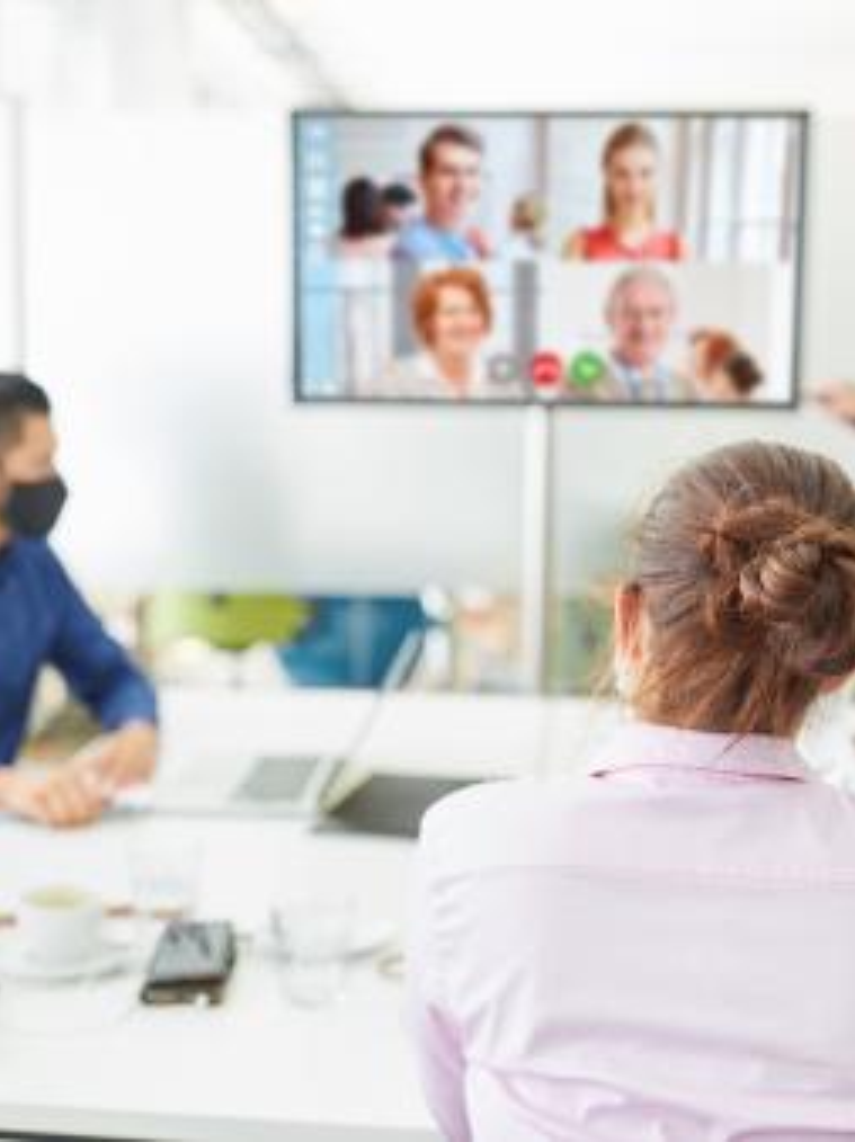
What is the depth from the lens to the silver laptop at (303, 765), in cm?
216.4
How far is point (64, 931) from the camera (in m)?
1.525
